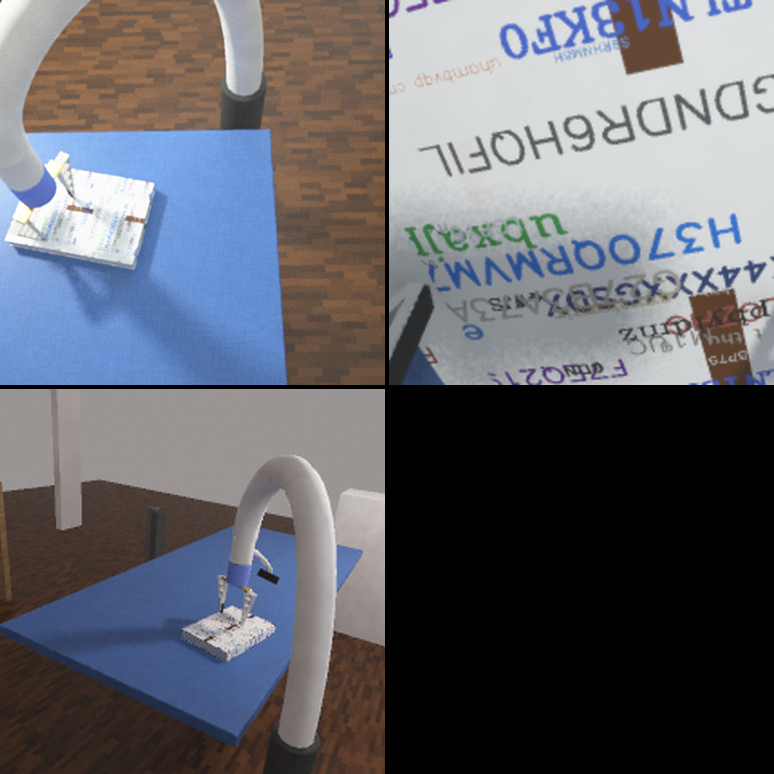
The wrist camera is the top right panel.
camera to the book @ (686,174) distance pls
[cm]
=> Roughly 12.9 centimeters
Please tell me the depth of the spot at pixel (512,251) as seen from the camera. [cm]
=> Roughly 14.5 centimeters
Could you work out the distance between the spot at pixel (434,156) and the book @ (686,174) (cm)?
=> Roughly 5.3 centimeters
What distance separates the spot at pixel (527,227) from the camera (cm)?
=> Roughly 14.0 centimeters
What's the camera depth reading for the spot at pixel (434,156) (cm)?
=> Roughly 13.2 centimeters
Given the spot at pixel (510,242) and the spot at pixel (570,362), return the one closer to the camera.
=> The spot at pixel (510,242)
